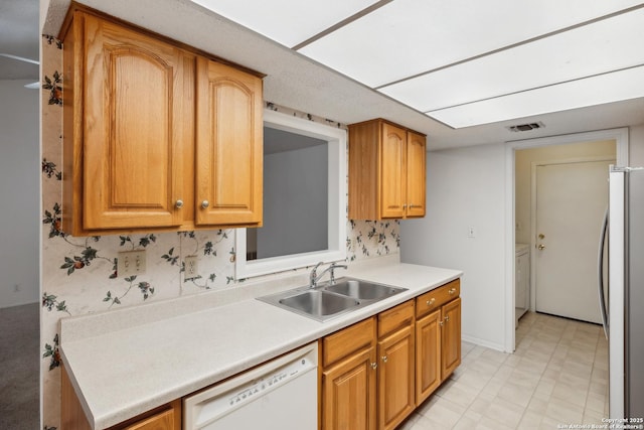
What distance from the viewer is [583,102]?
2.04 meters

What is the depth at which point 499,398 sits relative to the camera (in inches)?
94.9

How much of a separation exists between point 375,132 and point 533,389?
7.58 ft

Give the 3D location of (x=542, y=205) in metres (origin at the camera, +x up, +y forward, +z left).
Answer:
(0.12, 4.18, -2.81)

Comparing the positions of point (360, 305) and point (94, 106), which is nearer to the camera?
point (94, 106)

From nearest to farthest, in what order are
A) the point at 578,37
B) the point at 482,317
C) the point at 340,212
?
the point at 578,37
the point at 340,212
the point at 482,317

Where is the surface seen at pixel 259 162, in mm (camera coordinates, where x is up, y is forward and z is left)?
(258, 1619, 311)

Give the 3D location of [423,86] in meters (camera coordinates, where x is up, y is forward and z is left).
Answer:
(0.71, 1.81, -0.56)

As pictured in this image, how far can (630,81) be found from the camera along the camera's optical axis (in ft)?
5.57

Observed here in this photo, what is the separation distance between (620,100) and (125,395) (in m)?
2.86

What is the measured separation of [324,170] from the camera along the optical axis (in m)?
4.51

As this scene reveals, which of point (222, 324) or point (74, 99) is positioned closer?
point (74, 99)

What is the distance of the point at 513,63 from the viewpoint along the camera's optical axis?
5.03 ft

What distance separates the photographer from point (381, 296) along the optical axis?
2.05m

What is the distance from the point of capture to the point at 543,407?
7.54ft

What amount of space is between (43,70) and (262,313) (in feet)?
4.55

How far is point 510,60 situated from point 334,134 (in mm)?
1319

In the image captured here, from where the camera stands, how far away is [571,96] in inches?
76.2

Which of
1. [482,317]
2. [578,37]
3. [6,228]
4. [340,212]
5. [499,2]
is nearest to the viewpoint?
[499,2]

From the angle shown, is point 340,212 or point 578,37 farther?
point 340,212

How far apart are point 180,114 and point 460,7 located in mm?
1106

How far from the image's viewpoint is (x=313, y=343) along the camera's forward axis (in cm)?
147

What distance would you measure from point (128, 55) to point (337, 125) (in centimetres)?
163
